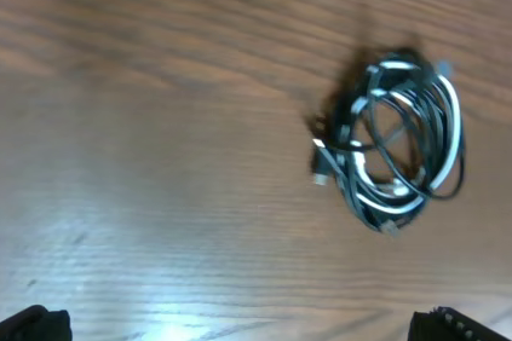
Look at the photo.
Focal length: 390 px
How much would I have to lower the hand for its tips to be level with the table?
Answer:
19.7 centimetres.
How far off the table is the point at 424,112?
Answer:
1.8 centimetres.
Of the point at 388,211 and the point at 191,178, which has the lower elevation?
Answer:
The point at 191,178.
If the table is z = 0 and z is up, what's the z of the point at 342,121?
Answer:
2.0 centimetres.
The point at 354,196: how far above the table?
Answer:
2.7 centimetres.
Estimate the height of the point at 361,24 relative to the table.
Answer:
0.0 centimetres.
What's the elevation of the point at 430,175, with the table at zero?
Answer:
2.2 centimetres.
